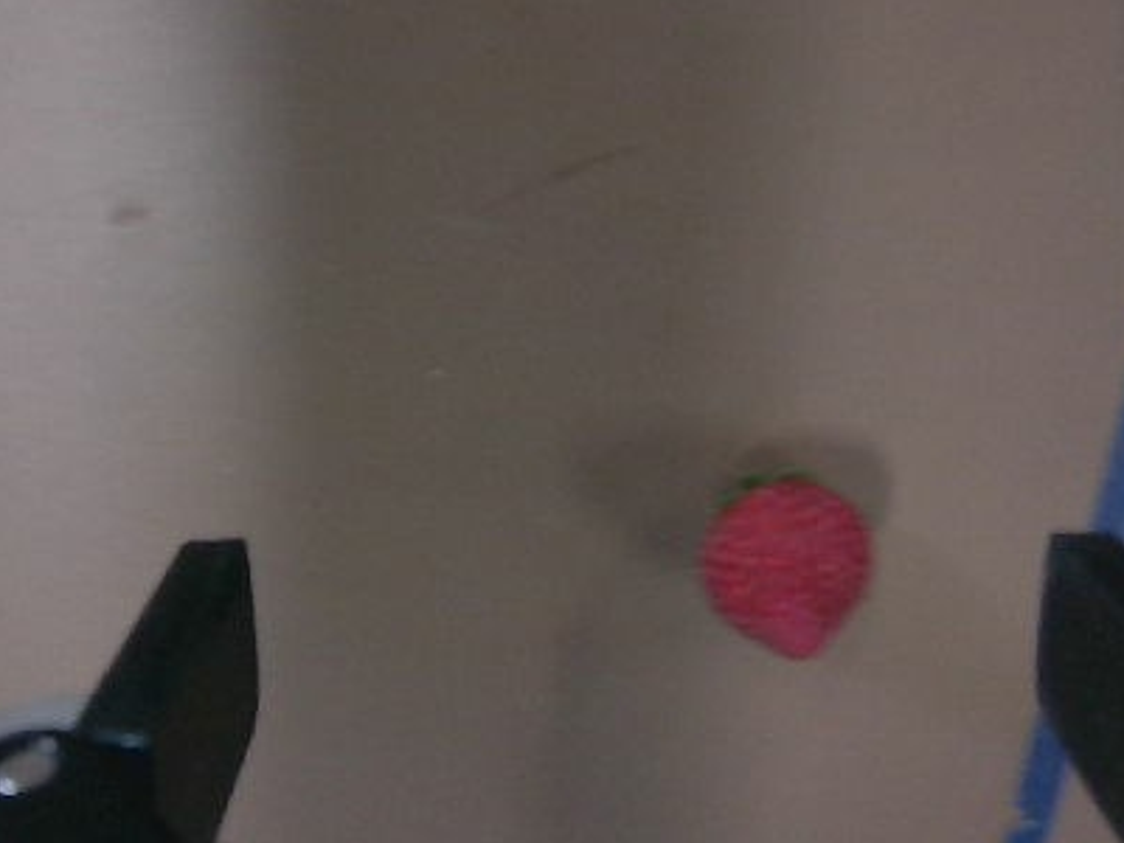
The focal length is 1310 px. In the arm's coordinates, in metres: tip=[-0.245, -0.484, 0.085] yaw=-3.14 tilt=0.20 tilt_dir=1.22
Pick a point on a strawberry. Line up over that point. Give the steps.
Strawberry: at (785, 557)
Going straight down, the gripper lands at: (652, 288)
Offset right in the picture ≈ 0.026 m
Offset up in the picture ≈ -0.053 m
Picture right, in the arm's axes = (cos(yaw), sin(yaw)) = (cos(-3.14), sin(-3.14)) = (-1.000, -0.002)
Picture up, in the arm's axes = (-sin(yaw), cos(yaw)) = (0.002, -1.000)
Move = offset right * picture right + offset up * picture up = 0.026 * (-1.000, -0.002) + (-0.053) * (0.002, -1.000) = (-0.026, 0.053) m
Target = tip + move = (-0.245, -0.484) + (-0.026, 0.053) = (-0.271, -0.431) m
Distance to move = sqrt((-0.026)^2 + 0.053^2) = 0.059 m
Lined up before the move (within 0.02 m)? 0.059 >= 0.02, so no
